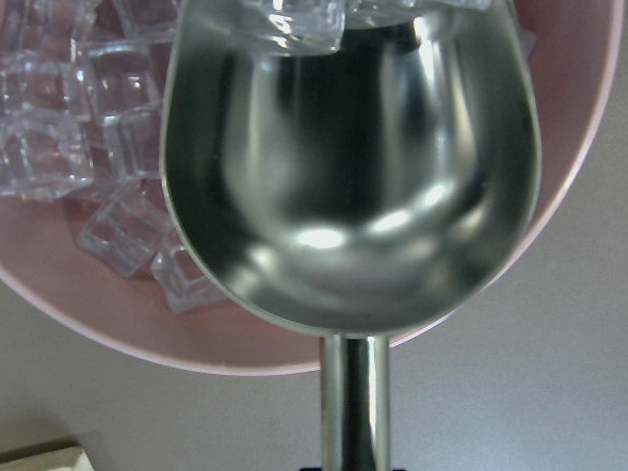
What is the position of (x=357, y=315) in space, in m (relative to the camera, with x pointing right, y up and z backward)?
(0.010, -0.019, -0.119)

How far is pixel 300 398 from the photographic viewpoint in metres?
0.286

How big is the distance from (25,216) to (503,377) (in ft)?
0.867

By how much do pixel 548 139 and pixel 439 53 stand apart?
4.9 centimetres

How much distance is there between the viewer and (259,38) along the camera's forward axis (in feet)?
0.451

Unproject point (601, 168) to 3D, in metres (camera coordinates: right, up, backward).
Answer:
(0.149, 0.035, -0.255)

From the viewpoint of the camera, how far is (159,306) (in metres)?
0.173

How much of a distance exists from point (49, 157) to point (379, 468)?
13.4 centimetres

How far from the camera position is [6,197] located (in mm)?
154

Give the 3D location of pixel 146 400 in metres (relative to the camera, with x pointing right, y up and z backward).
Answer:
(-0.093, -0.092, -0.276)

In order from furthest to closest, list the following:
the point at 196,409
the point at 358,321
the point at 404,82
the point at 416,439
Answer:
the point at 416,439 → the point at 196,409 → the point at 404,82 → the point at 358,321

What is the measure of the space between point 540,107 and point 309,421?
0.703ft

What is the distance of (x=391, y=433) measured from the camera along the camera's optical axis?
302 mm

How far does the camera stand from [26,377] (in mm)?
264

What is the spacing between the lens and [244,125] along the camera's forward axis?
13.7cm

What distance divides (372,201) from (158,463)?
0.236 m

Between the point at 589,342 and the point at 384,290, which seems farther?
the point at 589,342

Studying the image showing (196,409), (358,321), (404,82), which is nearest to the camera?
(358,321)

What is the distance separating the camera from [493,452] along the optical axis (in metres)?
0.316

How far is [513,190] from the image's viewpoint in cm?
13.0

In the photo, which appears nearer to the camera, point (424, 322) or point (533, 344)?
point (424, 322)

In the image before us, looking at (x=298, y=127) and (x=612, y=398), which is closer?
(x=298, y=127)
